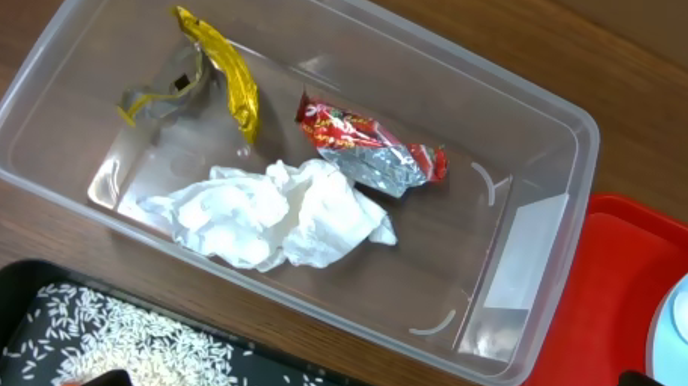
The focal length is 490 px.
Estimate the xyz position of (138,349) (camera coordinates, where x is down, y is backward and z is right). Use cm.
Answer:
(10.4, -32.8, -13.6)

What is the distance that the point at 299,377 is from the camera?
334 millimetres

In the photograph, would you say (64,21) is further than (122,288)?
No

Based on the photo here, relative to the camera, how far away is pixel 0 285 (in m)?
0.326

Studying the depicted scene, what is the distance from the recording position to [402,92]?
1.202ft

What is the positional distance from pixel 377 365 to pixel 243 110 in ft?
0.659

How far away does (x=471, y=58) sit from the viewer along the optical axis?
310mm

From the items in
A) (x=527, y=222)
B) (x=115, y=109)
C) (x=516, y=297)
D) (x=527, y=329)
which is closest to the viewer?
(x=527, y=329)

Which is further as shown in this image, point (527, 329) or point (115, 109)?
point (115, 109)

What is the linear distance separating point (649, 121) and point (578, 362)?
230 millimetres

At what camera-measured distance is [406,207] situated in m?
0.379

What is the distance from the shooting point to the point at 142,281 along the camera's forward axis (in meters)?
0.343

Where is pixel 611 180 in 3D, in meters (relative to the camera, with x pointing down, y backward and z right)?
(-0.011, -0.408, 0.232)

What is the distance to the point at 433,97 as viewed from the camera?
13.91 inches

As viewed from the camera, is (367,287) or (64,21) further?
(367,287)

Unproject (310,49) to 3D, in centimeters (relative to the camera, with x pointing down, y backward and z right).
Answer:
(-10.5, -36.7, -2.4)

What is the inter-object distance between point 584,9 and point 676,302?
0.902 feet

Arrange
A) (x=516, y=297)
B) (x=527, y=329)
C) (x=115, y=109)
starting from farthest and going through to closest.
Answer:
1. (x=115, y=109)
2. (x=516, y=297)
3. (x=527, y=329)

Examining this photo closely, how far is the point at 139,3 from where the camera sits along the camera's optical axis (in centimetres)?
33.3

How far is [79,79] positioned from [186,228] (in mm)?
108

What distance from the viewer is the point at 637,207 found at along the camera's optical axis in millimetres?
389

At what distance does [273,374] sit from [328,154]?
15.7 cm

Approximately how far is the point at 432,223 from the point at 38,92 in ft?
0.873
